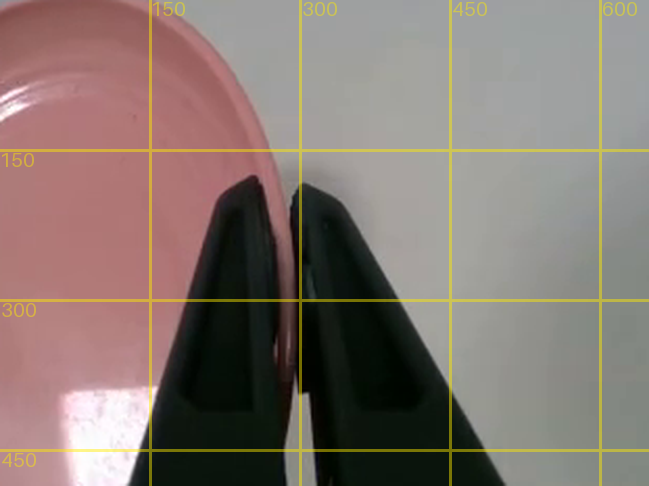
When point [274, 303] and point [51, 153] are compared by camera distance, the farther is point [51, 153].
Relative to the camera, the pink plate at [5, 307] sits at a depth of 15.5 centimetres.
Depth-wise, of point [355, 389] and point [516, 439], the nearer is point [355, 389].
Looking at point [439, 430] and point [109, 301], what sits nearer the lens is point [439, 430].
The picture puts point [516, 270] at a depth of 32.5 centimetres.
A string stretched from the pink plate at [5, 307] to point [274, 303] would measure 9.0 centimetres.
